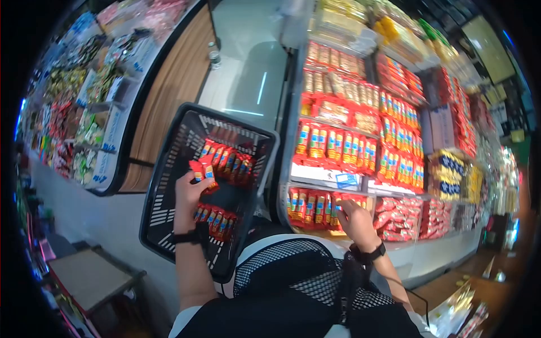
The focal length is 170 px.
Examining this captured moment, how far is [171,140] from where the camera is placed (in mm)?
445

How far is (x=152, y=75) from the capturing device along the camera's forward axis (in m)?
0.595

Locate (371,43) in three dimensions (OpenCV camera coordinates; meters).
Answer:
(0.386, -0.526, 0.499)

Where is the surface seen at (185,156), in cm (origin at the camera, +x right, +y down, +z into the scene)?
(-32.9, -4.7, 54.8)

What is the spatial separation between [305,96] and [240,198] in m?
0.458

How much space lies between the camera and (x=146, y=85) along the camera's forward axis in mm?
581

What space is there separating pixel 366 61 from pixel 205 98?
124.1 centimetres

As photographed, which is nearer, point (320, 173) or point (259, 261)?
point (259, 261)

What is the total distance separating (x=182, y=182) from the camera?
1.250 feet

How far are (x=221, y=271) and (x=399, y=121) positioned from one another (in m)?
0.807

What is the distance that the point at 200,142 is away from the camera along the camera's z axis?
0.618 m

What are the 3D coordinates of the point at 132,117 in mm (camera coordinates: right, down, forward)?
(-661, -242, 552)

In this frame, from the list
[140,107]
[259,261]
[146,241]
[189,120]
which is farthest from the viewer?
[140,107]

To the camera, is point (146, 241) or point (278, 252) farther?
point (146, 241)

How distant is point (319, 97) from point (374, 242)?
1.450 feet

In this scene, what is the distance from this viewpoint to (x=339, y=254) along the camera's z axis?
35.0 centimetres

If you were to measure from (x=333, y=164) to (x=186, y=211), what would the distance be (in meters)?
0.435

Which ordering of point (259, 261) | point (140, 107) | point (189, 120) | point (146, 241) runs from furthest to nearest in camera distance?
point (140, 107) > point (189, 120) > point (146, 241) > point (259, 261)

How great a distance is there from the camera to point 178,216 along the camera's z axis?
347 mm

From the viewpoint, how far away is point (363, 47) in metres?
0.523

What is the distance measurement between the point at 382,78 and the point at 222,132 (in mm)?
690

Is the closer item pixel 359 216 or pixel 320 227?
pixel 359 216

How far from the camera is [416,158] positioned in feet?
1.763
